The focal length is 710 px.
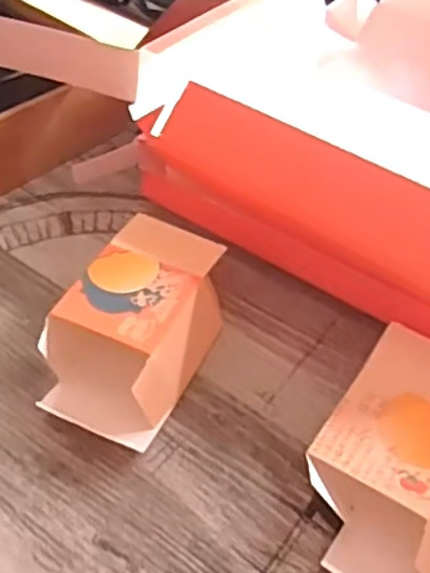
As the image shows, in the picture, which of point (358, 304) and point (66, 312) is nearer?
point (66, 312)

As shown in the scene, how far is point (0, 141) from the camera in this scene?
64.9 cm

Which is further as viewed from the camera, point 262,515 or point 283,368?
point 283,368

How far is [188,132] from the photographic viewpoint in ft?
1.98

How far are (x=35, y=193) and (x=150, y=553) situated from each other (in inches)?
14.72

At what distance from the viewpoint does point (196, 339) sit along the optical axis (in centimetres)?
55.4

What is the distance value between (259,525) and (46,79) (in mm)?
472

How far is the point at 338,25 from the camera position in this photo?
884mm

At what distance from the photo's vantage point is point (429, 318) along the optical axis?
0.56 metres

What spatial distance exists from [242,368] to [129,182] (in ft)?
0.80

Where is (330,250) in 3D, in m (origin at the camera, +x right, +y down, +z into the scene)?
(0.094, -0.029, 0.578)

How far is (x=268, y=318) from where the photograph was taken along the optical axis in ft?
1.98

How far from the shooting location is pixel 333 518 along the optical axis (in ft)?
1.54

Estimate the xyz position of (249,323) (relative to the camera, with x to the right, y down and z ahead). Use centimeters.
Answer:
(2.9, 3.0, 59.8)

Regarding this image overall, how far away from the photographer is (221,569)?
0.46m

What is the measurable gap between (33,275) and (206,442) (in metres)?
0.22

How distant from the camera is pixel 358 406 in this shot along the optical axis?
507 mm

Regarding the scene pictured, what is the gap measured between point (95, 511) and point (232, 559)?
0.308 feet

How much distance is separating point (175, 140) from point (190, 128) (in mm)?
16

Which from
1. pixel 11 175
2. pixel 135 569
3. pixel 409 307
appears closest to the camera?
pixel 135 569

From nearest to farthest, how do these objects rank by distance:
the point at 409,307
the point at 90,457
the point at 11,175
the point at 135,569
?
the point at 135,569 < the point at 90,457 < the point at 409,307 < the point at 11,175

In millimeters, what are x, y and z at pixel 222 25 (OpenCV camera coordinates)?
(7, -263, 707)
